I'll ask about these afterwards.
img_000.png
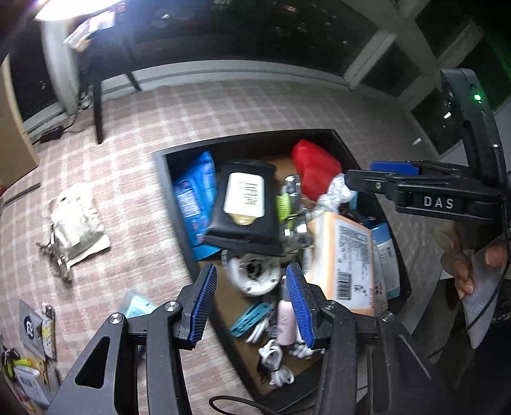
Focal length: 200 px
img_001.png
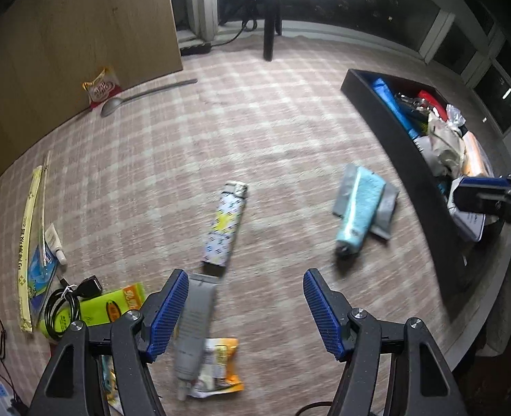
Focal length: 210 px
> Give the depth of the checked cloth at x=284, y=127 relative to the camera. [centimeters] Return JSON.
{"estimate_cm": 23.7}
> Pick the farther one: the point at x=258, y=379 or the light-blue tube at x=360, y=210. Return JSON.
{"estimate": "light-blue tube at x=360, y=210"}
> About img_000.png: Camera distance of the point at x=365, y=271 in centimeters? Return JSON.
{"estimate_cm": 17.9}
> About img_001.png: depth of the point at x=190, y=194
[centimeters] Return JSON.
{"estimate_cm": 19.7}
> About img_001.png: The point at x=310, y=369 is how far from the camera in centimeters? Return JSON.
{"estimate_cm": 14.5}
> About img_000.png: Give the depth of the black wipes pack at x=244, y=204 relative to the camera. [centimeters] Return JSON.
{"estimate_cm": 20.1}
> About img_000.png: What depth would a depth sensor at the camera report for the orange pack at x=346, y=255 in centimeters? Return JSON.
{"estimate_cm": 17.7}
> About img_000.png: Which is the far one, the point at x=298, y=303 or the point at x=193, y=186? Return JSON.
{"estimate": "point at x=193, y=186"}
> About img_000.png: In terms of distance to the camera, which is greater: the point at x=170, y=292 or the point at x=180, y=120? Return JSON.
{"estimate": "point at x=180, y=120"}
